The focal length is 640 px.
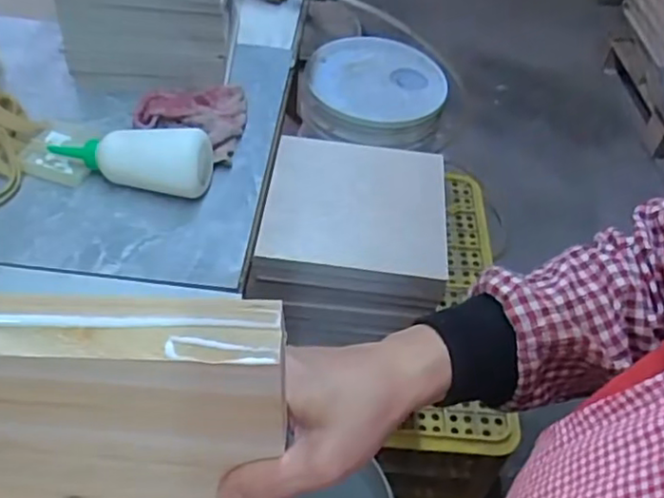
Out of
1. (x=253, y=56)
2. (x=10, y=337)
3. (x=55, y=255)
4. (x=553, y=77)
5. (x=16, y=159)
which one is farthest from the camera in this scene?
(x=553, y=77)

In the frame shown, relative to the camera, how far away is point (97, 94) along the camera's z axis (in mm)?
738

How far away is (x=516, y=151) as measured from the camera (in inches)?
74.88

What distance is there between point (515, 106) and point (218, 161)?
5.158ft

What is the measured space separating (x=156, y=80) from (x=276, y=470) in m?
0.534

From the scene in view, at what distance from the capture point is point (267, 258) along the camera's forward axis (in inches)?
24.24

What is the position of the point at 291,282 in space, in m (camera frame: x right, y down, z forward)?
(-0.041, 0.034, 0.641)

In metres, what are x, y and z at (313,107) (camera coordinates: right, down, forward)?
(-0.040, -0.297, 1.341)

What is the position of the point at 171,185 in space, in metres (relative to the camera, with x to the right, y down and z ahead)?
(-0.150, -0.059, 0.598)

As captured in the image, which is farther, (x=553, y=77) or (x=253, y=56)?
(x=553, y=77)

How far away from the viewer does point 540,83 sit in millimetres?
2103

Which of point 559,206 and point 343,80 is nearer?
point 343,80

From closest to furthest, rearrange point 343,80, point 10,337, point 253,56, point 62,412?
point 10,337 < point 62,412 < point 253,56 < point 343,80

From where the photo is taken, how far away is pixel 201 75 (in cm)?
72.5

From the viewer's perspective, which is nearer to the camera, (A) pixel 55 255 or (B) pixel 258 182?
(A) pixel 55 255

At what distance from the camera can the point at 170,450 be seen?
31.9 cm

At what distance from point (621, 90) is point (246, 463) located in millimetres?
2090

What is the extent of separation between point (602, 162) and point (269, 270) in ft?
5.105

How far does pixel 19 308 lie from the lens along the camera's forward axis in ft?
0.849

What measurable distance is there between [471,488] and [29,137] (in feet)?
2.655

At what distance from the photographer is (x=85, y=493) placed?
369mm

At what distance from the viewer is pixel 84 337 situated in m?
0.259

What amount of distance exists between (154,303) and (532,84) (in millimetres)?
2056
